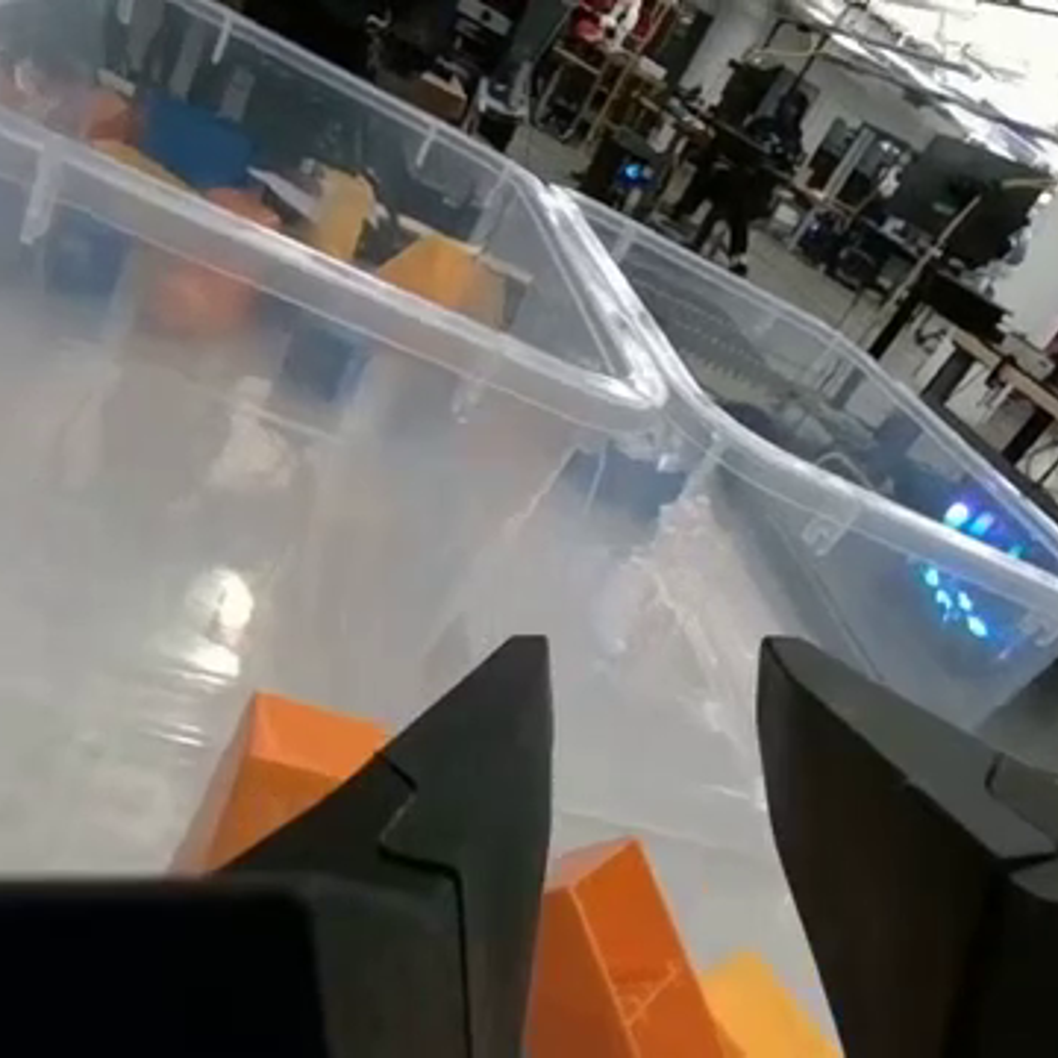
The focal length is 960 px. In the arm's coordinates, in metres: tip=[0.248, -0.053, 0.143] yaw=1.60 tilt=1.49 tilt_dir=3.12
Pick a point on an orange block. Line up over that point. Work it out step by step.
Orange block: pixel (615, 1003)
Where the gripper would land: below the image
Error right in the image ≈ 0.064 m
Error up in the image ≈ 0.055 m
Image right, in the arm's axes = (cos(yaw), sin(yaw)) = (cos(1.60), sin(1.60)) = (-0.029, 1.000)
Image up, in the arm's axes = (-sin(yaw), cos(yaw)) = (-1.000, -0.029)
Move = error right × image right + error up × image up = 0.064 × (-0.029, 1.000) + 0.055 × (-1.000, -0.029) = (-0.057, 0.062) m
Target = tip + move = (0.248, -0.053) + (-0.057, 0.062) = (0.191, 0.009) m
Distance to move = √((-0.057)² + 0.062²) = 0.084 m
Lined up already (within 0.02 m)? 0.084 ≥ 0.02, so no
